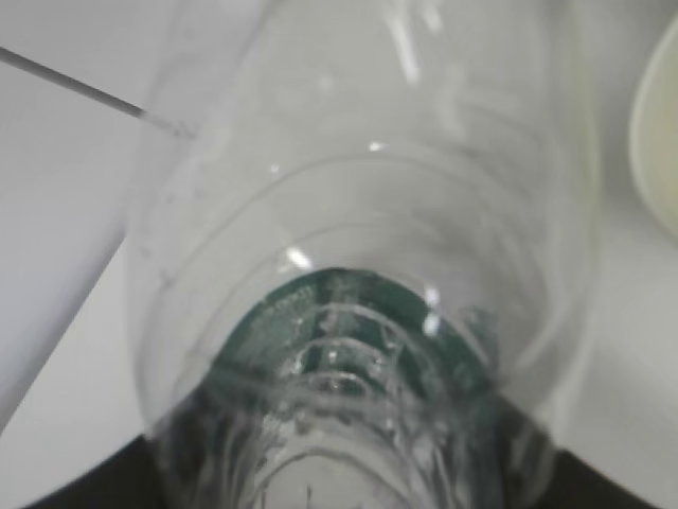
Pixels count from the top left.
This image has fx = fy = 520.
**Tell me the distance from the camera to the surface at column 634, row 466. Tell me briefly.**
About 20.5 centimeters.

**How far off is the surface at column 618, row 393 from whoever took this picture? Tell me briefly.**
Roughly 21.4 centimeters.

**Looking at this photo, is the surface at column 105, row 22 or the surface at column 654, row 156 farther from where the picture was taken? Tell me briefly.**
The surface at column 105, row 22 is more distant.

**How far is the surface at column 612, row 221 from me, looking through this camera? Tell me briefly.**
The depth is 22.9 centimeters.

**How much farther off is the surface at column 37, row 294 than the surface at column 628, row 29? Tell me briefly.**
About 19.1 centimeters further away.

